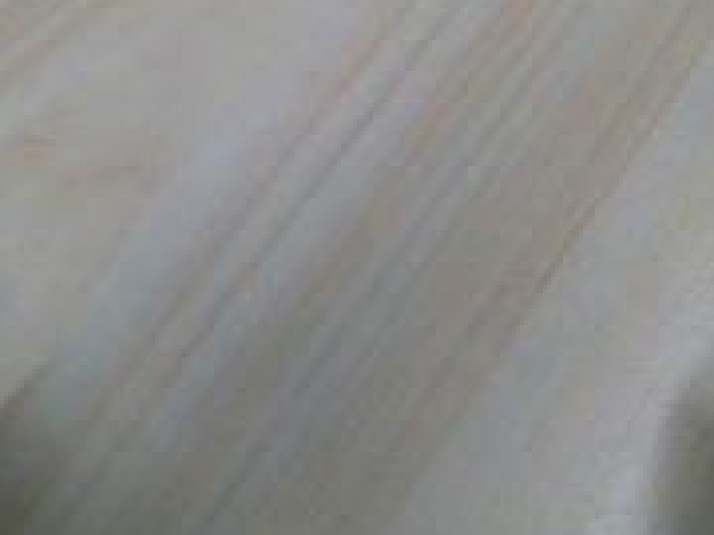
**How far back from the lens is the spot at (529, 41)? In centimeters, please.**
12.7 cm

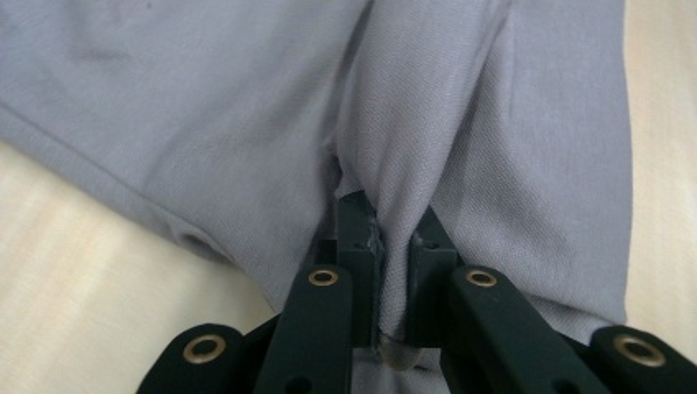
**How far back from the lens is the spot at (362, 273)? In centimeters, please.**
7.9 cm

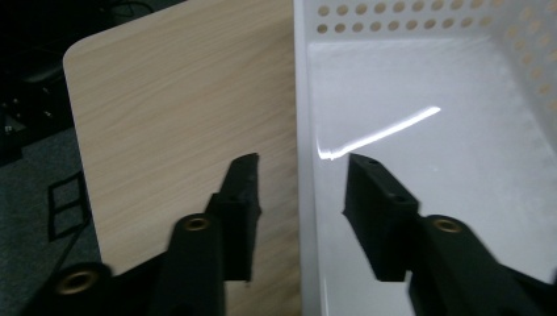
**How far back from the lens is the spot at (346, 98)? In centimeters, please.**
21.2 cm

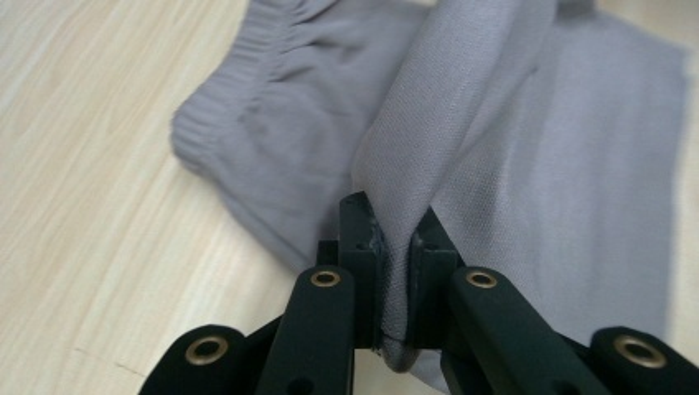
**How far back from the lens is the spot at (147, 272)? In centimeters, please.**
20.5 cm

